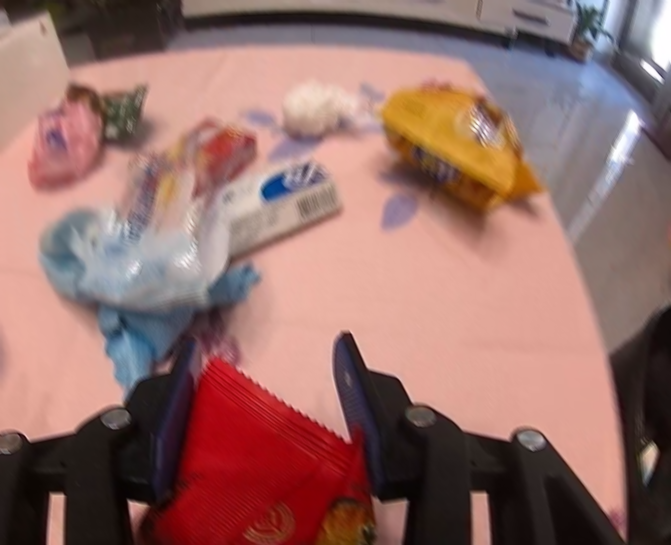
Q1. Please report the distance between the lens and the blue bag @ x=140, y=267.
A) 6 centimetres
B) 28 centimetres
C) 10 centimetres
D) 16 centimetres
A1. D)

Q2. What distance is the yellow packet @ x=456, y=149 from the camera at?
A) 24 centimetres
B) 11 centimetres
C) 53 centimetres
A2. A)

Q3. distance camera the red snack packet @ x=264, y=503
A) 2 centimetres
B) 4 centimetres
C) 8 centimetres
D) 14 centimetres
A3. C)

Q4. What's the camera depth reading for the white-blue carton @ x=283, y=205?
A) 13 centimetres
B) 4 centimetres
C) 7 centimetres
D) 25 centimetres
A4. D)

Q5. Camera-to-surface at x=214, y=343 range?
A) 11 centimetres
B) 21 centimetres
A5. B)

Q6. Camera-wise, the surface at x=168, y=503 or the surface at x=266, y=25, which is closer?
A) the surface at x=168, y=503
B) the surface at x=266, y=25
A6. A)

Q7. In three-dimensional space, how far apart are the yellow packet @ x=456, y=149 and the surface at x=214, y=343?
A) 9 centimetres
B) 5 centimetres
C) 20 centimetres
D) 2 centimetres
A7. C)

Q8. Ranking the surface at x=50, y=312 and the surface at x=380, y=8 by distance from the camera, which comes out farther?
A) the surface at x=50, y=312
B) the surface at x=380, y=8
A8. B)

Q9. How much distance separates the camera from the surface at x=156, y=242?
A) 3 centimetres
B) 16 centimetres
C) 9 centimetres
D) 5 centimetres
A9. B)

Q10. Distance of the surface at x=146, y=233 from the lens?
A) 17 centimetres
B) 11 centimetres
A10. A)

